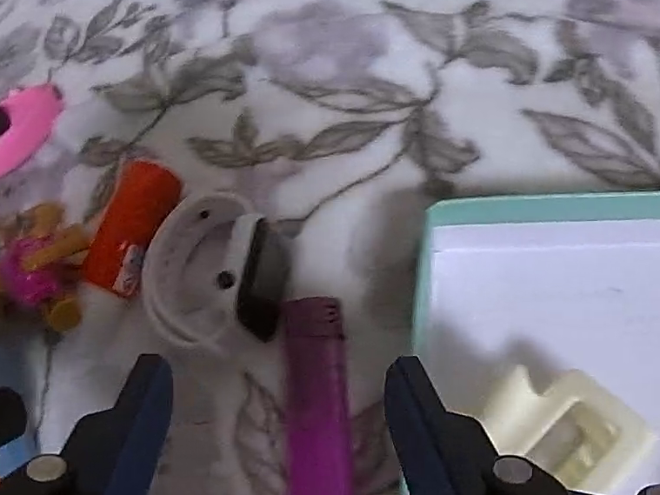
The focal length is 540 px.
**Question:** If the orange cylinder at (144, 196) and the slim translucent purple plastic tube traded places in a tray, with the slim translucent purple plastic tube moving to where the orange cylinder at (144, 196) is, which way in the image would the slim translucent purple plastic tube move, right or left?
**Answer:** Left.

**Question:** With the origin at the orange cylinder at (144, 196) and x increasing to the left in the image, is the slim translucent purple plastic tube's x coordinate positive or negative?
**Answer:** Negative.

